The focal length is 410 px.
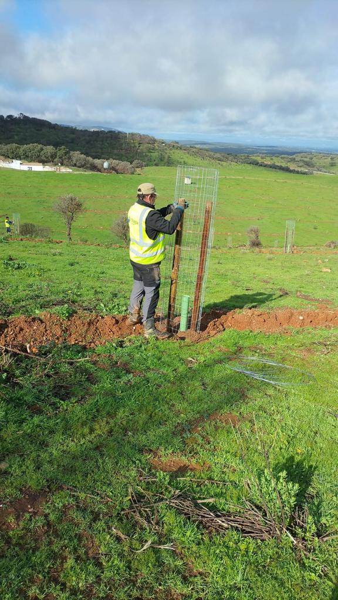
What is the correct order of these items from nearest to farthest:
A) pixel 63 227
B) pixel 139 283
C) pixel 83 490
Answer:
pixel 83 490 < pixel 139 283 < pixel 63 227

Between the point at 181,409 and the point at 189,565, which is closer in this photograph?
the point at 189,565

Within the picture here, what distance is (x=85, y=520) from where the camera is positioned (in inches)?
129

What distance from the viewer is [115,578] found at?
2.85 meters

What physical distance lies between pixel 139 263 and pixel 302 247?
30.6 metres

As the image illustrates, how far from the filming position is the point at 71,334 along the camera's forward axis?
687 centimetres

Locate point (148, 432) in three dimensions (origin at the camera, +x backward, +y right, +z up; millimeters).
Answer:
(-4473, -228, -1455)

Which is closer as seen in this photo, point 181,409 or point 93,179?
point 181,409

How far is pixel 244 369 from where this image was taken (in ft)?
20.9

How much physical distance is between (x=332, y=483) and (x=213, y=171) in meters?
5.43

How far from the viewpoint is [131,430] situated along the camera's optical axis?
4.50 metres

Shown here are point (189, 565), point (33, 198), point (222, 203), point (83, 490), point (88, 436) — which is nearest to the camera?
point (189, 565)

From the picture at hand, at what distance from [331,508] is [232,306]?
6962 mm

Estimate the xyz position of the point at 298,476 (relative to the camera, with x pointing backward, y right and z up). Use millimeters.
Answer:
(-4055, 1290, -1756)

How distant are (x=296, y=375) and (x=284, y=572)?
3626 millimetres

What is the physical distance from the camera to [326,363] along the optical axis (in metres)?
6.93

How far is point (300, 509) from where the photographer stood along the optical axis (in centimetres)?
360

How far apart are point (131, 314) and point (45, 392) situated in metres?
2.79

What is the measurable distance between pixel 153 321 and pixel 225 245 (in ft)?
111

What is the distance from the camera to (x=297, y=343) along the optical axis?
7.78 m

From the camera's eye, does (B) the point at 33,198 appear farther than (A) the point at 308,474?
Yes

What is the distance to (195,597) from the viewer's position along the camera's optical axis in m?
2.78

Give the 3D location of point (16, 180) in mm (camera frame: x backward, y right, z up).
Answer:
(-68250, -25437, 20046)
